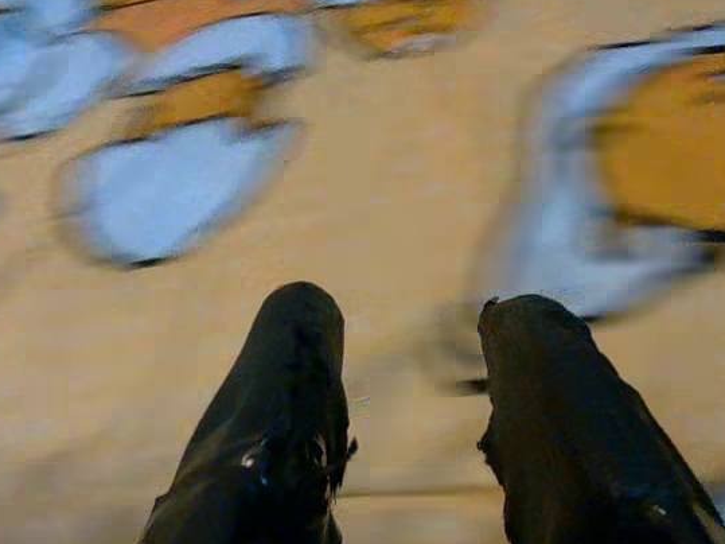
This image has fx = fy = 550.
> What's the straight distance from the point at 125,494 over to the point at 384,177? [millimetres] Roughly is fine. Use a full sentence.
The point at 125,494 and the point at 384,177 are 178 mm apart.
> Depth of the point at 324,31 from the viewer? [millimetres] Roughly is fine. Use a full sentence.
The photo places the point at 324,31 at a depth of 394 mm.
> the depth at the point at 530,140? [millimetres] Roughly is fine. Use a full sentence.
The camera sees the point at 530,140 at a depth of 268 mm.
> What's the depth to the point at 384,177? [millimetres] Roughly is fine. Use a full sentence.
The camera is separated from the point at 384,177 by 275 mm.
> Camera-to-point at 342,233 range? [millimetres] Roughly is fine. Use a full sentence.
The distance between the lens and the point at 342,233 is 258 mm.
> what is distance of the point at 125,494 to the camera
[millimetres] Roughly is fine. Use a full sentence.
The point at 125,494 has a depth from the camera of 213 mm.
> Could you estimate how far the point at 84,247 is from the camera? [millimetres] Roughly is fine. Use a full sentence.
The camera is separated from the point at 84,247 by 292 mm.
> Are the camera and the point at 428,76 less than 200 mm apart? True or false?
False.
